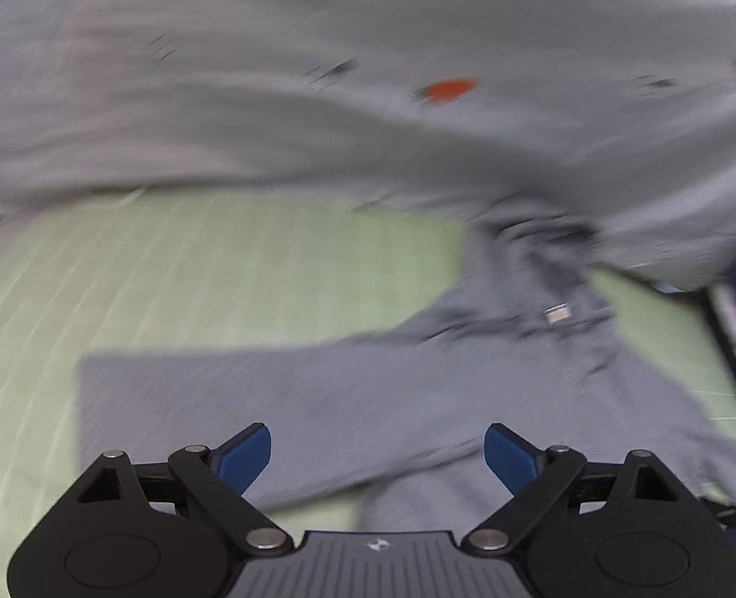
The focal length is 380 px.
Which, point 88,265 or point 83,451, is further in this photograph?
point 88,265

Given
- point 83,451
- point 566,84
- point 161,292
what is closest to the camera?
point 83,451

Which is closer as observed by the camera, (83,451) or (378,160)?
(83,451)

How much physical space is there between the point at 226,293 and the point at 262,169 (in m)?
0.193

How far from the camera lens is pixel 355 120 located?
0.391m

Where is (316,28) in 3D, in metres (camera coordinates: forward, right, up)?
(0.318, -0.056, 0.291)

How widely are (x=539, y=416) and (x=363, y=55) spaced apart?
0.393 metres

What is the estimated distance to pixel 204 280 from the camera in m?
0.304

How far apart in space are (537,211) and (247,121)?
38.7 centimetres

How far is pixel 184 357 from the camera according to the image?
0.245 metres

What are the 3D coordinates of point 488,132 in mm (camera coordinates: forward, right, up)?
(405, 143, 205)

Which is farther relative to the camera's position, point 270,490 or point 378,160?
point 378,160

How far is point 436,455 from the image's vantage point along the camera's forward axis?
21.7 cm

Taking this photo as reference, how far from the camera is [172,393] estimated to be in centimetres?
22.2

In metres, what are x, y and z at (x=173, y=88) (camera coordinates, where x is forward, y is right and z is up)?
(0.322, -0.215, 0.238)

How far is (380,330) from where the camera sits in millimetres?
307

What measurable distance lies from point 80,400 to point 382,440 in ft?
0.708

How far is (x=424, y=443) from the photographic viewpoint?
0.225 metres

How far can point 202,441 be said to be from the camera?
20.4 centimetres

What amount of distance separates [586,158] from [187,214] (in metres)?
0.507

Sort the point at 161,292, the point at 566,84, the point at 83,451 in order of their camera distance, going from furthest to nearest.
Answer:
the point at 566,84
the point at 161,292
the point at 83,451

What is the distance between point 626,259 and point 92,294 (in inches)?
28.18

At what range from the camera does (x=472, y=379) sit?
268mm
